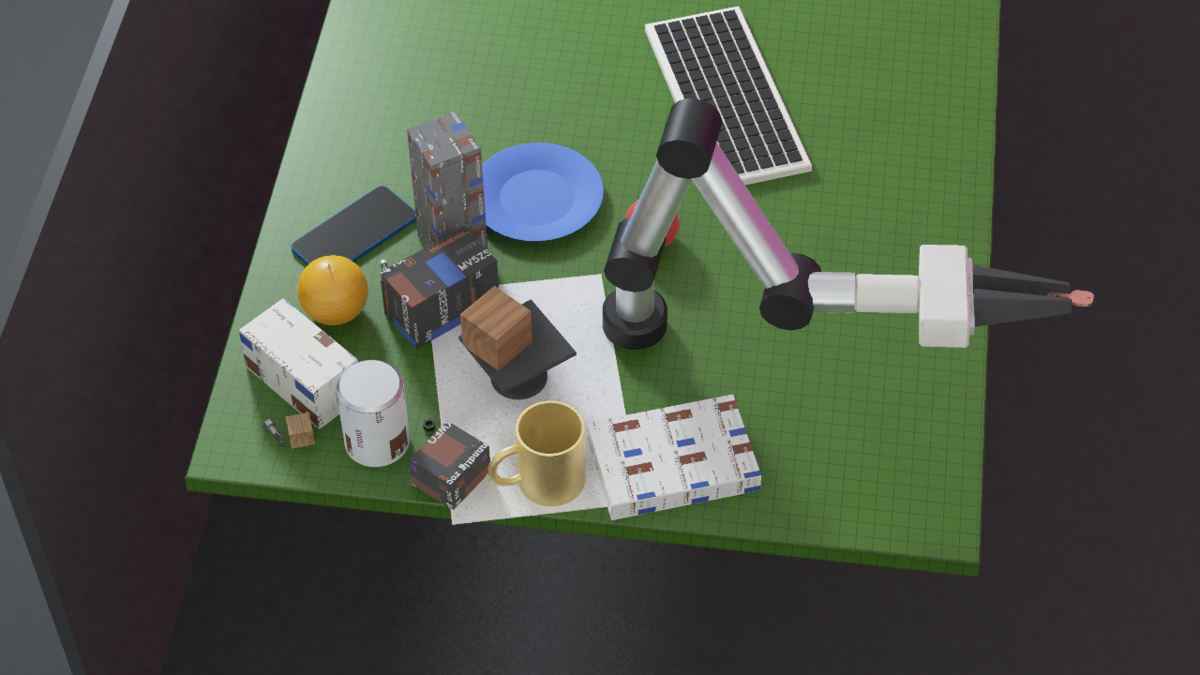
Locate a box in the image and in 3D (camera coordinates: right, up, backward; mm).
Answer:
(450, 465), at (-165, -141, -2544)

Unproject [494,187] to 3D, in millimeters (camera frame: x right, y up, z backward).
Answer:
(-131, 187, -2863)

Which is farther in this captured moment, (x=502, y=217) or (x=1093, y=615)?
(x=1093, y=615)

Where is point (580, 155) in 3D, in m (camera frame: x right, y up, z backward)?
(-0.024, 0.228, -2.886)

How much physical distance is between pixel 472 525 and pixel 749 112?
34.62 inches

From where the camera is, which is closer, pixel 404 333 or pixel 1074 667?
pixel 404 333

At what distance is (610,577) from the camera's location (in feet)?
11.220

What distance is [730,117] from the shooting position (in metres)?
2.926

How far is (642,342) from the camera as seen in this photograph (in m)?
2.694

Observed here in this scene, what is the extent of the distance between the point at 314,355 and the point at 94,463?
0.447m

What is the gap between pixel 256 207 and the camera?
360.6cm

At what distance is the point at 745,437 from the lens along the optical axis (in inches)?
102.03

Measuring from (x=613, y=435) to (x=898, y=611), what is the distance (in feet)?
3.075

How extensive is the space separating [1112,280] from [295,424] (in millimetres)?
1671

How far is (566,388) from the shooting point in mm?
2672

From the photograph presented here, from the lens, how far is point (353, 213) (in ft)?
9.307

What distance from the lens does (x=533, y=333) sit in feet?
8.668

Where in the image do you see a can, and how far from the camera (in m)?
[373,412], 2.522 m

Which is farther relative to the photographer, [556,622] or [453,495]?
[556,622]
